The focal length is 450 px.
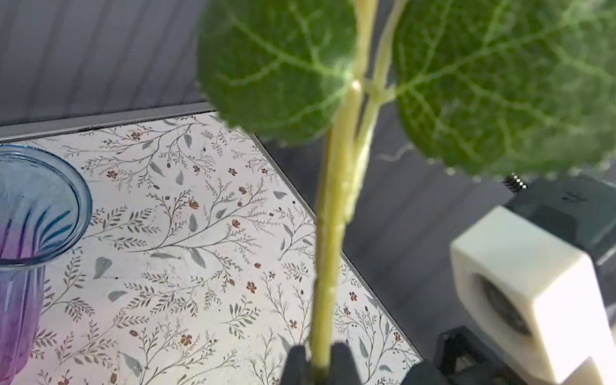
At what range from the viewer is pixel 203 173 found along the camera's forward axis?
0.774m

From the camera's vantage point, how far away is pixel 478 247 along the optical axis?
0.413 ft

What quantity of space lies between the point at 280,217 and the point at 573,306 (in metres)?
0.711

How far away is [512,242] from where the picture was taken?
4.78 inches

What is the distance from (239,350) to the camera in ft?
2.040

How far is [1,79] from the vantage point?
1.880 feet

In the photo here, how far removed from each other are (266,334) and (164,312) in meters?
0.146

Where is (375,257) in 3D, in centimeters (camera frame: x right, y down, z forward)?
(13.1, 11.0, 89.1)

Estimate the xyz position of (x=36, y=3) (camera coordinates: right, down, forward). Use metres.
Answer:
(-0.327, -0.214, 0.518)

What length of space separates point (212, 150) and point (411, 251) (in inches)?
15.79

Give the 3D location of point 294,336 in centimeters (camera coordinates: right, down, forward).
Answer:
(-1.9, 18.6, 68.3)

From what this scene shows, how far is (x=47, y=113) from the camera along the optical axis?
671 mm

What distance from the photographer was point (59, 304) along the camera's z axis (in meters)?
0.527

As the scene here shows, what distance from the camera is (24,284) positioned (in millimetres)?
356

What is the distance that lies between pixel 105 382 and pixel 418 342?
0.564 m

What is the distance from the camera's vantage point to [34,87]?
0.618 meters
